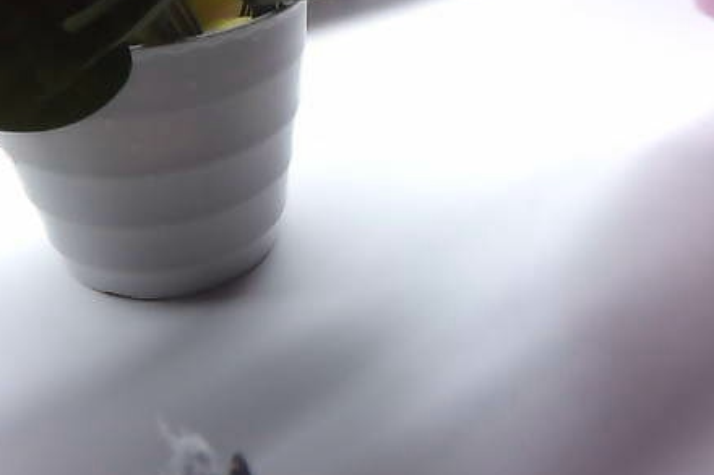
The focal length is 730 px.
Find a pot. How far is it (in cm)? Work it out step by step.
Pixel: (156, 193)
Edges: (36, 205), (291, 135)
Span in the image = √((291 - 36)² + (205 - 135)²) = 264 px
Actual span ≈ 11.5 cm
Distance = focal length × actual span / span in the image = 730 × 11.5 / 264 = 31.8 cm
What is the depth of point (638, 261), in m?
0.346
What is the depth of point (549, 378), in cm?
28.6
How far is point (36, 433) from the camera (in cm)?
27.8
